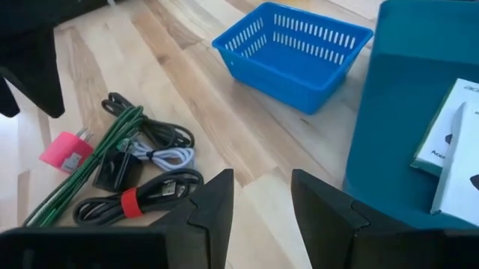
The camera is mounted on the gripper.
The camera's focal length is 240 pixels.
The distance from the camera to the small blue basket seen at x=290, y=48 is 351 mm.
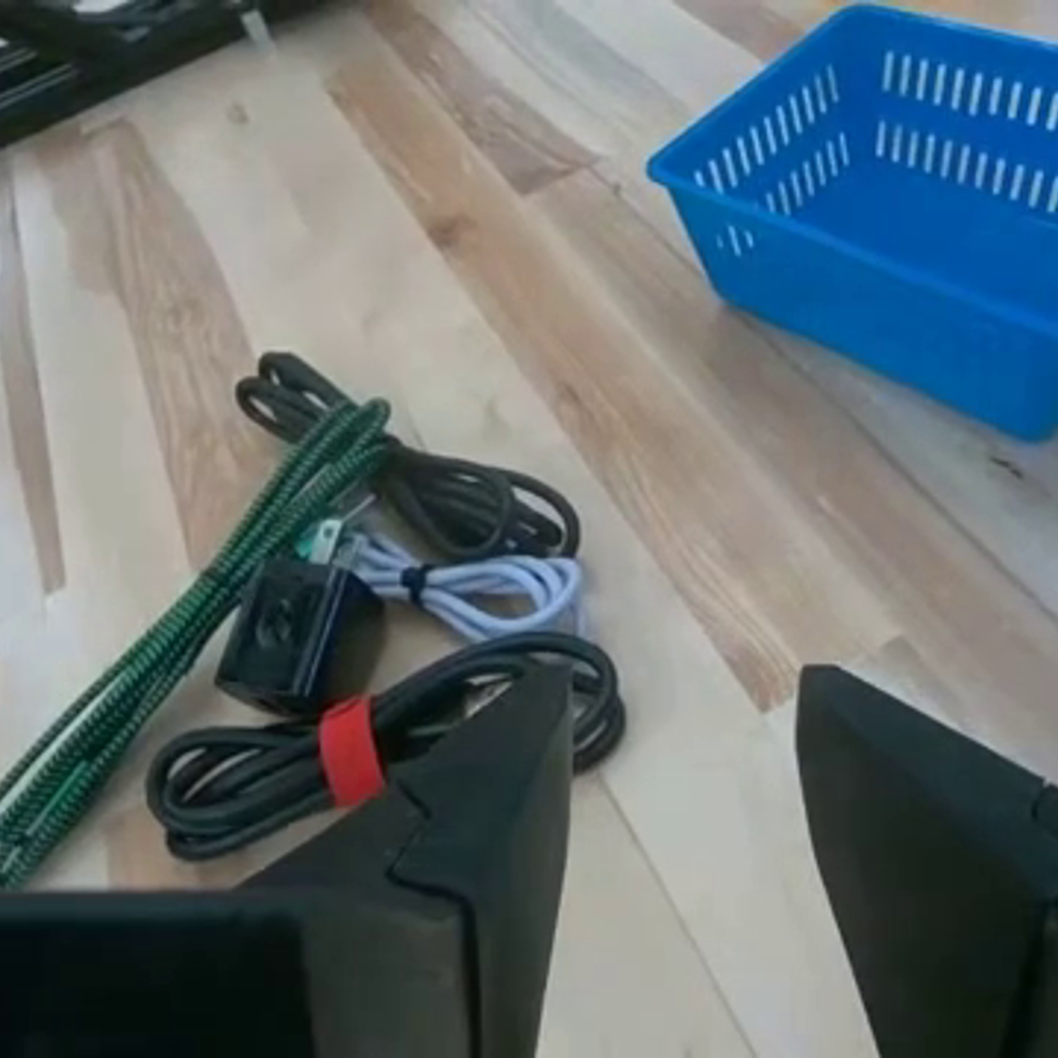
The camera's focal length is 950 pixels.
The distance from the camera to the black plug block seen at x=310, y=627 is 261 mm.
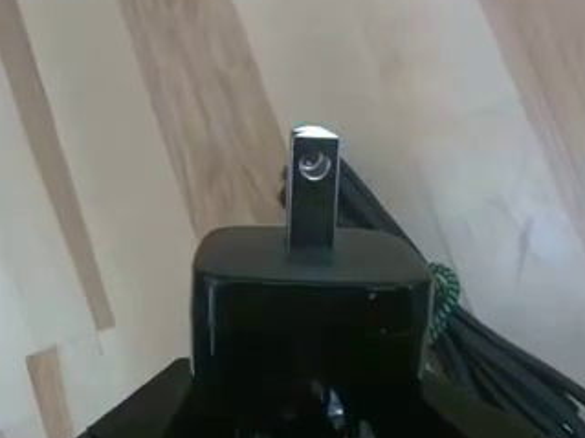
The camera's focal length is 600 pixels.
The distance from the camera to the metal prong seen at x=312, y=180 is 81 mm.
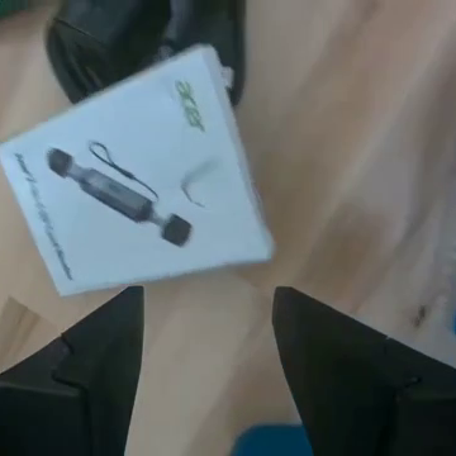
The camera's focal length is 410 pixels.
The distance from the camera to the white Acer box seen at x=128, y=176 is 174 mm.
